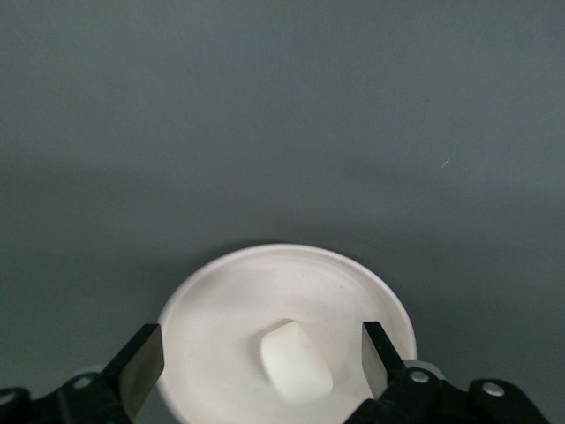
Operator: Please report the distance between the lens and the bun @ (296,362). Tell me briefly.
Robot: Maybe 0.281 m.
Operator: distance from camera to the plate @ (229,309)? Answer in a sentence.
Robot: Its depth is about 0.268 m.
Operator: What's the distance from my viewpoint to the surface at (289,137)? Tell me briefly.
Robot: Looks like 0.245 m.
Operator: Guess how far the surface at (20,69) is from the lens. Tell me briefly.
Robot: 0.232 m from the camera.
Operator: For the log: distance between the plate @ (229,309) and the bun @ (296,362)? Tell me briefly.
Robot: Straight line: 0.072 m.
